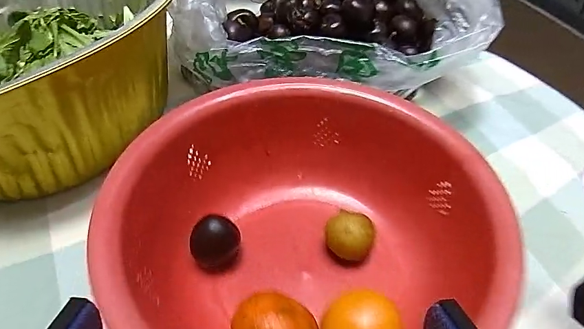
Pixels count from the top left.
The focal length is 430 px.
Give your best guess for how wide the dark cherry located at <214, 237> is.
3 centimetres
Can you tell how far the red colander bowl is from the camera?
26 centimetres
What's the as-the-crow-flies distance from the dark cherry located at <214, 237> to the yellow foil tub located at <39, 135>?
12 centimetres
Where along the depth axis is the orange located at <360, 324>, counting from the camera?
17 centimetres
